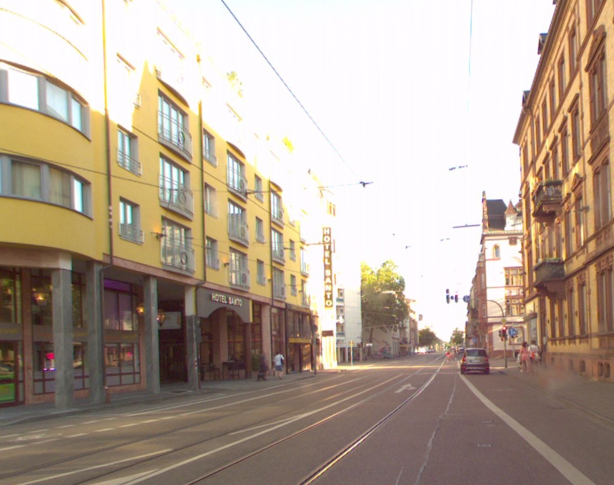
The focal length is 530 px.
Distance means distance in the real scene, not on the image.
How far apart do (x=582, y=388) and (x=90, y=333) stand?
19886mm

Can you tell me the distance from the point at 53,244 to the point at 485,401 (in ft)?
46.4

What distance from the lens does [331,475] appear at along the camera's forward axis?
277 inches

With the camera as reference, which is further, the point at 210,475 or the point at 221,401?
the point at 221,401

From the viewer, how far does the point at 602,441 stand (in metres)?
7.54

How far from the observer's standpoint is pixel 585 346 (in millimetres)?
20348

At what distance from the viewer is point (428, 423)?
425 inches

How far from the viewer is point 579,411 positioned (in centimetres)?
1139

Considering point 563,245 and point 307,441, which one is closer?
point 307,441

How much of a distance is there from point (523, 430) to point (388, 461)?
334 centimetres

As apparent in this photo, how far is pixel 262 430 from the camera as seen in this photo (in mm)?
12185

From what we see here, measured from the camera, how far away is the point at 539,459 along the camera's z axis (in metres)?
6.69

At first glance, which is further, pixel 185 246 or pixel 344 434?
pixel 185 246

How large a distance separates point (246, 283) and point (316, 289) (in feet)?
56.6

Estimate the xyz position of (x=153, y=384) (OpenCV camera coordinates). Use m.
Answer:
(-6.21, 5.95, 23.43)

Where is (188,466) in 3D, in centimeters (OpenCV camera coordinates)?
(-186, 354, 862)

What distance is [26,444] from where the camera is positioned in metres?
13.5

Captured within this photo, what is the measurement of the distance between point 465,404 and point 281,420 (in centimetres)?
516

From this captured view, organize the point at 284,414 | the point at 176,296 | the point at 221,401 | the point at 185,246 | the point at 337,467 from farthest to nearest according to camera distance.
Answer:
1. the point at 176,296
2. the point at 185,246
3. the point at 221,401
4. the point at 284,414
5. the point at 337,467

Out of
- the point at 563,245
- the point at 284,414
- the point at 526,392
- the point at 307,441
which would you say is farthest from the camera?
the point at 563,245

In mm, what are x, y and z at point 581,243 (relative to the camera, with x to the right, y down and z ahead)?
(11304, -140, 20518)

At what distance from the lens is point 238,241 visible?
32.8 metres

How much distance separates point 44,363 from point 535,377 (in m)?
19.4
